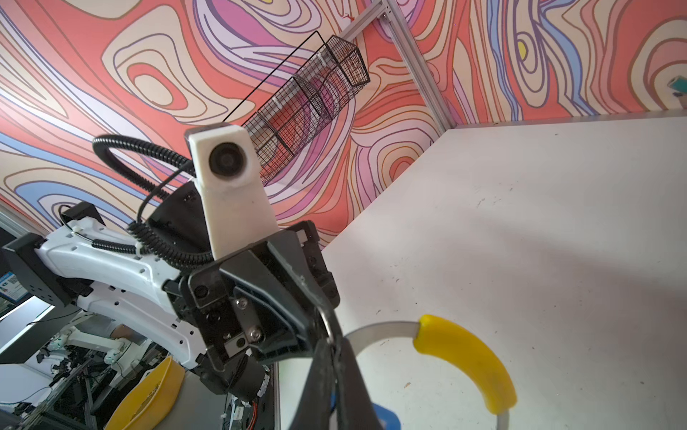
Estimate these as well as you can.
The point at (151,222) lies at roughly 0.20 meters from the camera.
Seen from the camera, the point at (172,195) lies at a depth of 0.21 meters.
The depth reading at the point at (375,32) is 0.66 meters.
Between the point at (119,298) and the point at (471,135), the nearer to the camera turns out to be the point at (119,298).
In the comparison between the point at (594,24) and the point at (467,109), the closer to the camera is the point at (594,24).
